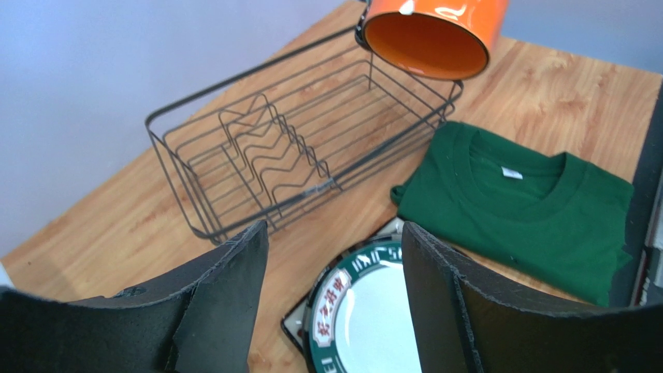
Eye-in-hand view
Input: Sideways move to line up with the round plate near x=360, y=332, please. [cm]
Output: I'd say 2.7 cm to the right.
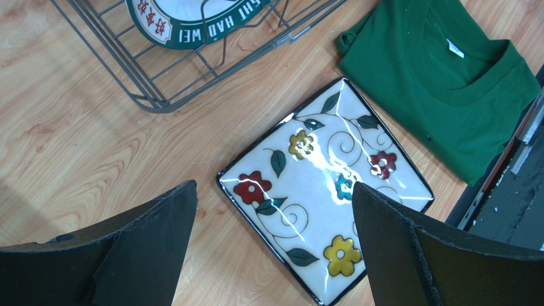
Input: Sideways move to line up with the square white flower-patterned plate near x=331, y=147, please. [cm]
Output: I'd say 7.0 cm to the right.
